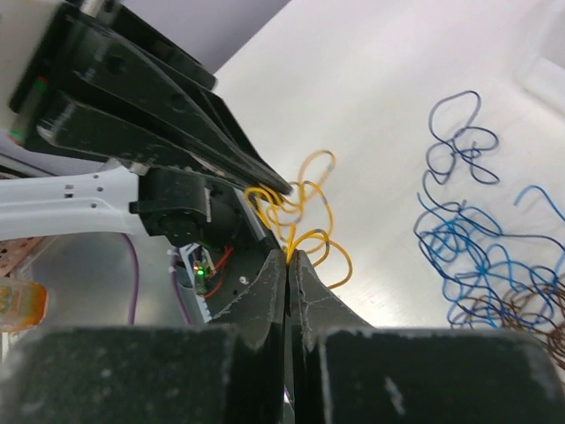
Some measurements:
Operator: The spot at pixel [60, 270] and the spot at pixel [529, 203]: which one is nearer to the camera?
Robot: the spot at pixel [529, 203]
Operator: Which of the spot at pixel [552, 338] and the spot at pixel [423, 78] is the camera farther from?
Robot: the spot at pixel [423, 78]
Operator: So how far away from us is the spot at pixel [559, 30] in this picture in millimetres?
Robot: 326 mm
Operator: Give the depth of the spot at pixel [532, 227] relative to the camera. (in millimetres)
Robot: 334 mm
